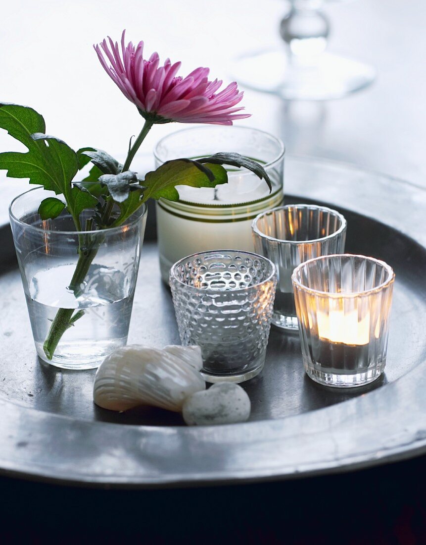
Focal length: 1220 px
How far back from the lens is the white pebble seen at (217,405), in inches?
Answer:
The camera is 23.8 in from the white pebble seen at (217,405).
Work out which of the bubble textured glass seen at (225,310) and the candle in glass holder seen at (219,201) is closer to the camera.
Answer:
The bubble textured glass is the nearer one.
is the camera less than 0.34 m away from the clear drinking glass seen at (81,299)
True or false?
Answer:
false
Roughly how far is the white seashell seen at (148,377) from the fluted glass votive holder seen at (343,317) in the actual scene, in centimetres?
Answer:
Looks like 10.9 cm.
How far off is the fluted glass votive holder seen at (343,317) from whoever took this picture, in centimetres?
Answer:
That's 64.0 cm.
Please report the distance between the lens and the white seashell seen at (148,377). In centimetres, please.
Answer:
The camera is 61.1 cm from the white seashell seen at (148,377).
